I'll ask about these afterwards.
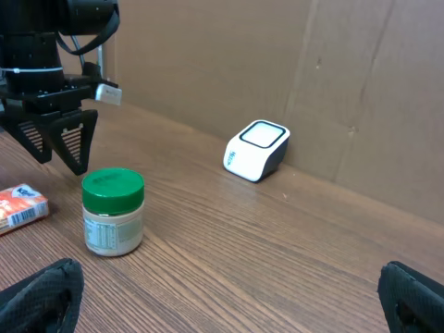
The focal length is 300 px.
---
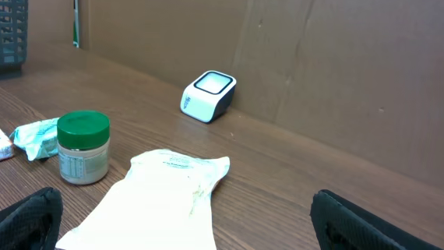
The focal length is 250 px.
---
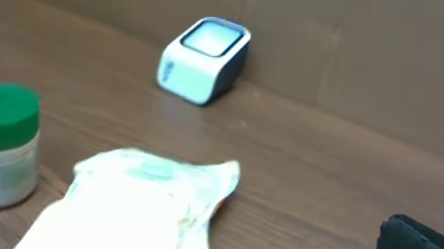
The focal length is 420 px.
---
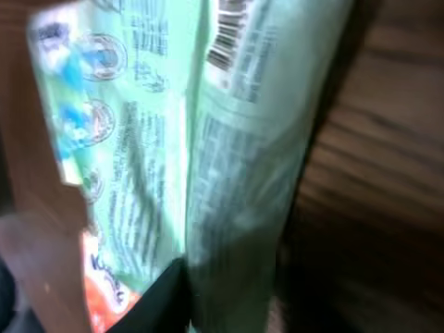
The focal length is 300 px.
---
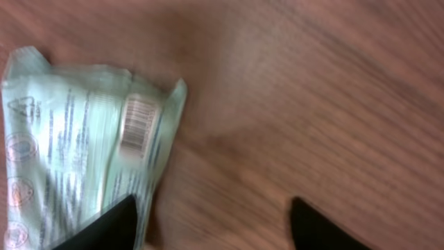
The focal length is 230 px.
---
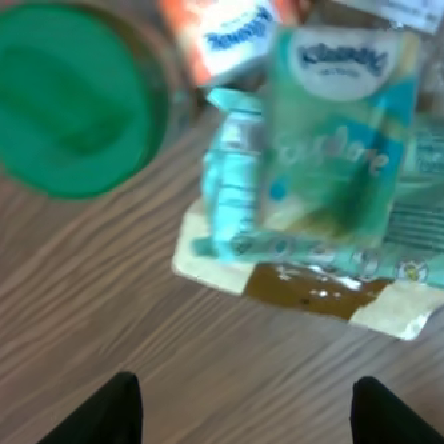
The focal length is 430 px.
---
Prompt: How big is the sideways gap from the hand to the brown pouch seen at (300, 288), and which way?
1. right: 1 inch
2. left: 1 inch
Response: 1

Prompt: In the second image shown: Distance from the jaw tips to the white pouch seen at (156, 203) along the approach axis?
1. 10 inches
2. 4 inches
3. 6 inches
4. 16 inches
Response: 3

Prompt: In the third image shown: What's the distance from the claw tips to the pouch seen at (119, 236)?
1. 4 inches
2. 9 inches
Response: 2

